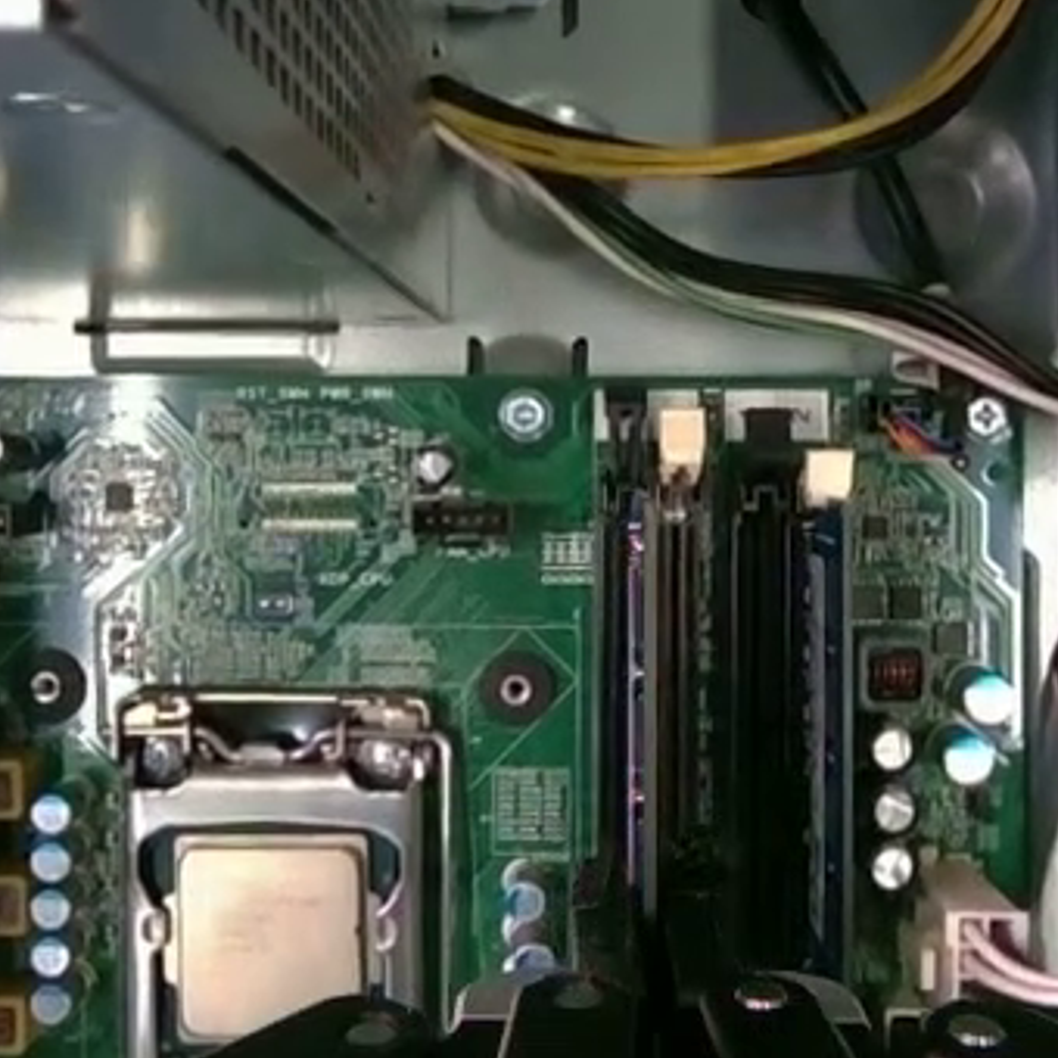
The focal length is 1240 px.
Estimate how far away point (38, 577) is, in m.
0.196
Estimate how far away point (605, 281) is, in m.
0.204
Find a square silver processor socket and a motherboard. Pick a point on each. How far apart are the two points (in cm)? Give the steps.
Square silver processor socket: at (272, 938), depth ≈ 18.9 cm
Motherboard: at (57, 729), depth ≈ 19.5 cm
Gap in the image plane ≈ 4.7 cm
Depth gap = 19.5 − 18.9 = 0.6 cm
Total distance = √(gap in the image plane² + depth gap²) = √(4.7² + 0.6²) = 4.7 cm
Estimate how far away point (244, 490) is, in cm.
19.6
